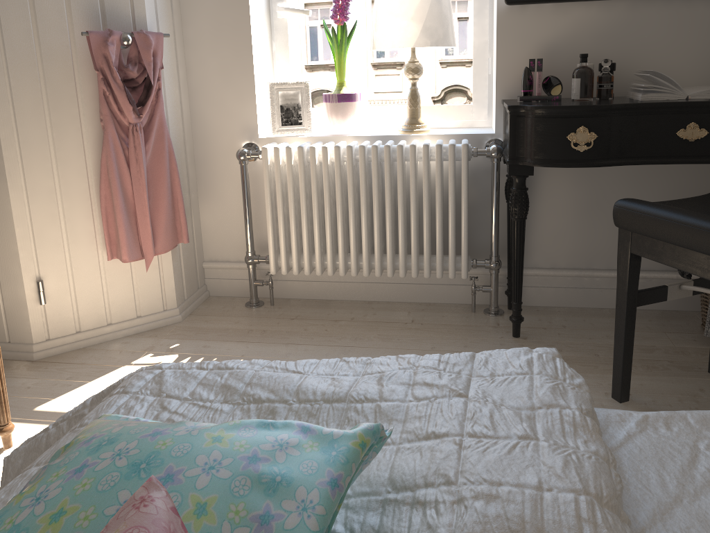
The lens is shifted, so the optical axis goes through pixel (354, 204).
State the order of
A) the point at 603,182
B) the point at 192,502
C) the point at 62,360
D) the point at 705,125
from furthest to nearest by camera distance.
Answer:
the point at 603,182, the point at 62,360, the point at 705,125, the point at 192,502

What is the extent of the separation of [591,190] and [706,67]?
22.7 inches

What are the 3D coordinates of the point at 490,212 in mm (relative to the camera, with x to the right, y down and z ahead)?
(536, 31, 2420)

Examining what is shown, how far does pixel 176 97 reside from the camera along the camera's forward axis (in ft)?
7.95

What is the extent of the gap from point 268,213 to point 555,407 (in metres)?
1.78

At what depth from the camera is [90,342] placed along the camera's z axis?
2242 mm

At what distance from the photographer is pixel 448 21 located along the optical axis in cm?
231

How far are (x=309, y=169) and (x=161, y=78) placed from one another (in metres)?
0.65

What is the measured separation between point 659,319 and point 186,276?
1.85 m

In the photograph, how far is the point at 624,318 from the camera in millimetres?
1687

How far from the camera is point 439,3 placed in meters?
2.26

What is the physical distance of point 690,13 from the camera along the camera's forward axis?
2.14 m

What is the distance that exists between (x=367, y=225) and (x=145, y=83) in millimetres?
966

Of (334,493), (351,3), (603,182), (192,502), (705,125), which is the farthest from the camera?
(351,3)

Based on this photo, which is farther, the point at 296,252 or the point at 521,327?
the point at 296,252

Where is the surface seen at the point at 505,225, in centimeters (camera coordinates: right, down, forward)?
(59, 8, 242)

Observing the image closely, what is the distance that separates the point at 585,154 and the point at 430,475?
148cm

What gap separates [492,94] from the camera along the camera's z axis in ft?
8.43

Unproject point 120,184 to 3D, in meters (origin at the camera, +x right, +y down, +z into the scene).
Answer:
(-0.83, -0.07, 2.16)

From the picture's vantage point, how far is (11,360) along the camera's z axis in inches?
84.7

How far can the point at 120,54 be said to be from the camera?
212 cm

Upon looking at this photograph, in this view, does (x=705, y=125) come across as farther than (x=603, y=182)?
No

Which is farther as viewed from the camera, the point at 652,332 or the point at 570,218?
the point at 570,218
